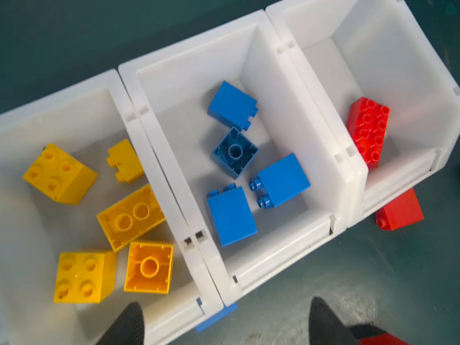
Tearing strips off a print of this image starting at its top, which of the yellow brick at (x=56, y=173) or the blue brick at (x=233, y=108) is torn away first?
The blue brick
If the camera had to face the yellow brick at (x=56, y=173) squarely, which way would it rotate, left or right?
Left
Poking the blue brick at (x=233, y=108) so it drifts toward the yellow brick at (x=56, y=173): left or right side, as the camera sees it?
Right
